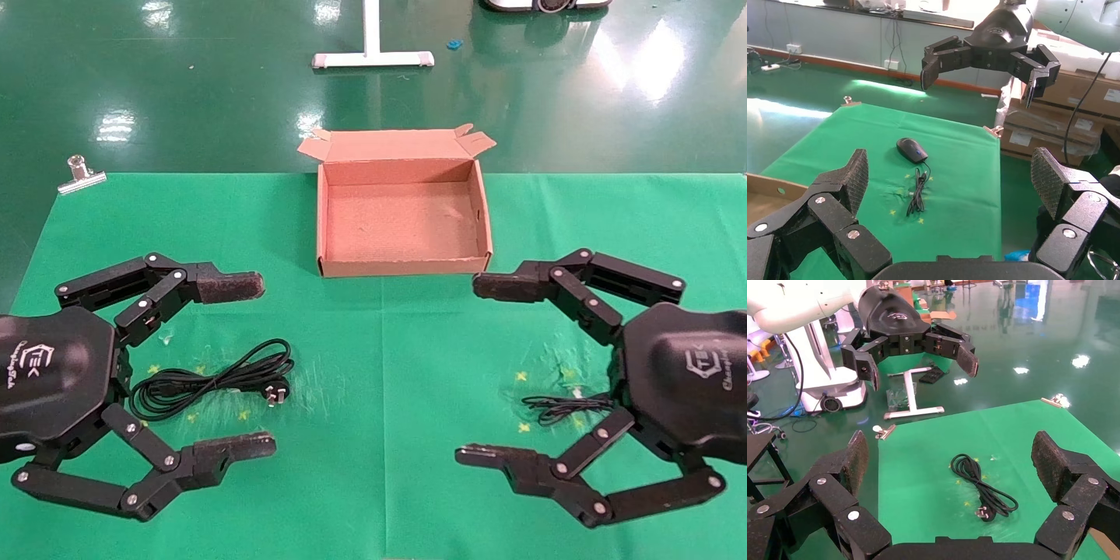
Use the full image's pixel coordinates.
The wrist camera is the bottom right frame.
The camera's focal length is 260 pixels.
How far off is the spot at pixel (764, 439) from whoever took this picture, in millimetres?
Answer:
1202 millimetres
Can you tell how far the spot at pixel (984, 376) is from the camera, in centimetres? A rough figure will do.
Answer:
238 centimetres
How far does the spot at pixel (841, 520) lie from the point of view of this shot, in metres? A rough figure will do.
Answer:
0.08 metres
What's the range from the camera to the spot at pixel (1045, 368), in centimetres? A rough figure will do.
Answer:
245 centimetres
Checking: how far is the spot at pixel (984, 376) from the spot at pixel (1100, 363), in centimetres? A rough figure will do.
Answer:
117 centimetres
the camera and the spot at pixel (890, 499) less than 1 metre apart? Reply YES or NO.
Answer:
YES
